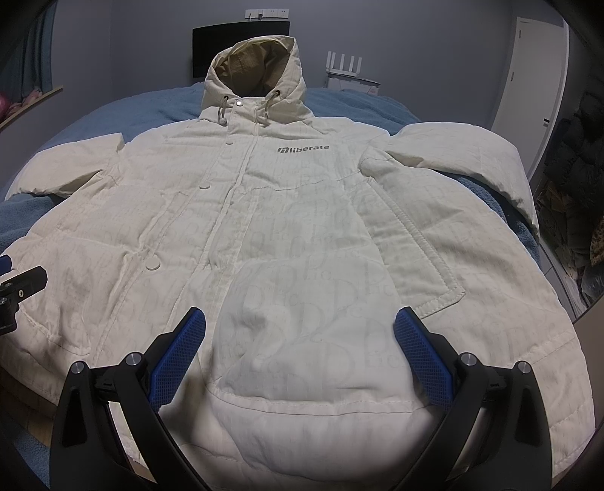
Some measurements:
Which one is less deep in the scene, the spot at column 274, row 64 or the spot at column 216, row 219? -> spot at column 216, row 219
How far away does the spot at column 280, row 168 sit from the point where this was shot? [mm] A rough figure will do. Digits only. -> 315
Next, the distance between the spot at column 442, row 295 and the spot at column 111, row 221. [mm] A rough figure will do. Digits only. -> 337
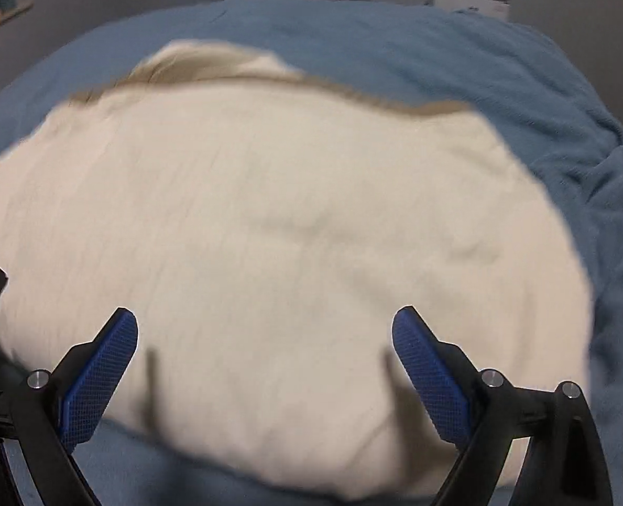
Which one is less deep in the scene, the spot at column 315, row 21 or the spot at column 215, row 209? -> spot at column 215, row 209
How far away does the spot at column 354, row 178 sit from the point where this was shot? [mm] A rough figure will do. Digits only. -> 187
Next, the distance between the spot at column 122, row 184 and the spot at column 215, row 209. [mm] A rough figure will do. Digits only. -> 75
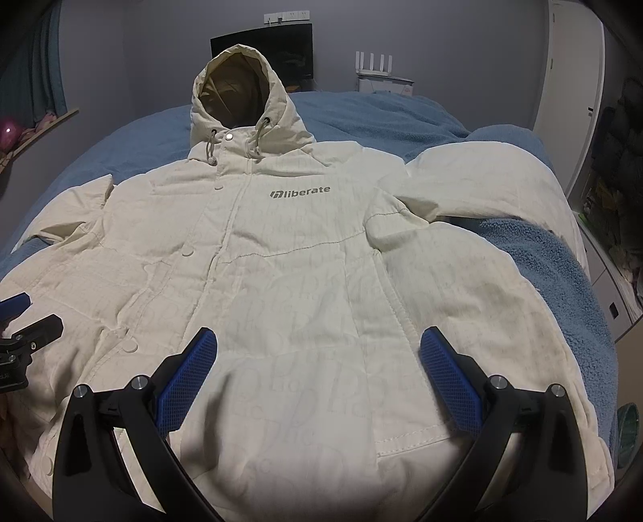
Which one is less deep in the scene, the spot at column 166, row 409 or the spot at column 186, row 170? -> spot at column 166, row 409
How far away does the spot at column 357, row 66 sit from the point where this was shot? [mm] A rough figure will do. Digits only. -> 1367
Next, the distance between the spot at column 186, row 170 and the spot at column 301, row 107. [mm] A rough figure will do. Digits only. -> 518
